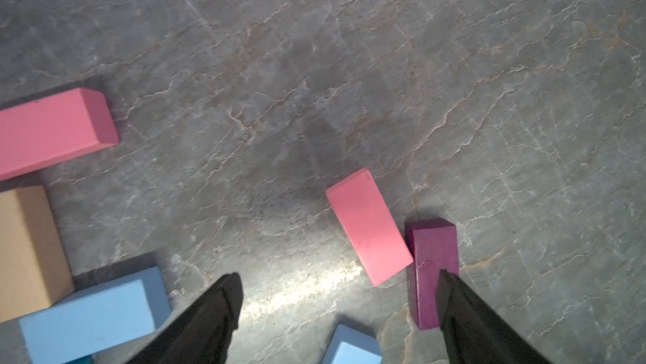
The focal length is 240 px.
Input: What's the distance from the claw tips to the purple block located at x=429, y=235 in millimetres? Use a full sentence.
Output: The purple block located at x=429, y=235 is located 80 millimetres from the end effector's fingertips.
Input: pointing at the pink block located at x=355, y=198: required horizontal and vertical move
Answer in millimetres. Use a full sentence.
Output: To point right at the pink block located at x=355, y=198, I need to shift 11 millimetres to the right and 2 millimetres up.
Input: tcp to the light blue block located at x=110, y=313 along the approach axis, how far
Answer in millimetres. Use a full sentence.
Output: The along-axis distance from the fingertips to the light blue block located at x=110, y=313 works out to 16 millimetres.
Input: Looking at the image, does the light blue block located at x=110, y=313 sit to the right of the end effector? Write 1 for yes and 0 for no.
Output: 0
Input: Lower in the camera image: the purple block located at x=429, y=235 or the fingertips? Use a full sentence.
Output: The fingertips are lower in the camera image.
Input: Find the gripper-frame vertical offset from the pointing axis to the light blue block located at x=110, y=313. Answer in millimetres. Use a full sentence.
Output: In the gripper frame, the vertical correction needed to align with the light blue block located at x=110, y=313 is 41 millimetres down.
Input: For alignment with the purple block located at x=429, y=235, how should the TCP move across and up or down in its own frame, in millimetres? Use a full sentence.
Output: To center the purple block located at x=429, y=235 on the tool axis, the gripper moves 57 millimetres to the right and 22 millimetres down.
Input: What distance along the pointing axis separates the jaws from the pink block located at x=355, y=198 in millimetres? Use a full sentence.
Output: Counting only the direction the gripper points, the pink block located at x=355, y=198 is ahead of the jaw tips by 55 millimetres.
